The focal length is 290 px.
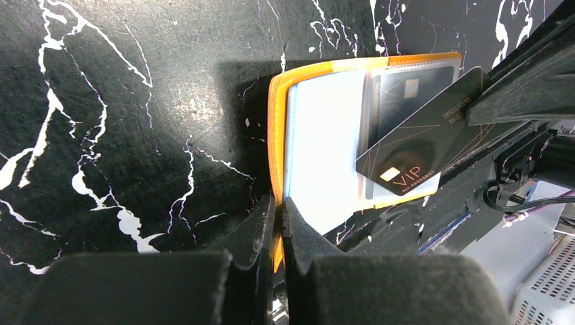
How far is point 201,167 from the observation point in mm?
139

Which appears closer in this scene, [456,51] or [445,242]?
[456,51]

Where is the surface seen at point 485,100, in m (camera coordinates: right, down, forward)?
(0.102, -0.033, 0.145)

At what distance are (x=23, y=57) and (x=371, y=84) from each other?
15.7 cm

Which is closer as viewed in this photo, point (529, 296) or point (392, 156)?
point (392, 156)

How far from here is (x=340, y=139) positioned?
6.78 inches

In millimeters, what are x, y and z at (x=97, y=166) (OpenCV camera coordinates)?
(-73, 1, 115)

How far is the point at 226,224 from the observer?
15.7cm

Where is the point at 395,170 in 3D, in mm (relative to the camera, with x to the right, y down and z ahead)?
(72, 3, 186)

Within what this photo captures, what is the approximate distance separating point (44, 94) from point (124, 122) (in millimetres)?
26

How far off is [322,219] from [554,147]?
0.346 meters

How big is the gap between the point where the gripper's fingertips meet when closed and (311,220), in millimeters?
41

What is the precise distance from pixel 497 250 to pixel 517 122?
370 millimetres

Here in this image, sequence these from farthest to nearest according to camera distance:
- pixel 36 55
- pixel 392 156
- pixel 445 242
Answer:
pixel 445 242, pixel 392 156, pixel 36 55

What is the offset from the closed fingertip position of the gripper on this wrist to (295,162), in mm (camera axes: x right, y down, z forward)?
(9, -19, 3)

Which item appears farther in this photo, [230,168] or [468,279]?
[230,168]

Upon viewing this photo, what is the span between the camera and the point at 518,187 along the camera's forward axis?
37.1 centimetres

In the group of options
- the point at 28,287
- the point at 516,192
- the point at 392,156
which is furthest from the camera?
the point at 516,192

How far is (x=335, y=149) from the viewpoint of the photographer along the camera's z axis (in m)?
0.172

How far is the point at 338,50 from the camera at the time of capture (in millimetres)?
159

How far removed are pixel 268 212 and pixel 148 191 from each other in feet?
0.185

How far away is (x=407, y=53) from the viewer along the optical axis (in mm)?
190

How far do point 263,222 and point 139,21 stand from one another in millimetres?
87

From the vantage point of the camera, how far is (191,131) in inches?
5.16

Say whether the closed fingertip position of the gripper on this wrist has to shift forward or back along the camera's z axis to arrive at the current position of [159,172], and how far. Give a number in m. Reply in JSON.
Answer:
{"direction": "back", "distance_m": 0.020}

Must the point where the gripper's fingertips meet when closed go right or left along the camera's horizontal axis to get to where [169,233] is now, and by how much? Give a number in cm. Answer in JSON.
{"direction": "left", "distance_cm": 5.2}

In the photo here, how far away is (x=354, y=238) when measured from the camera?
23.0cm
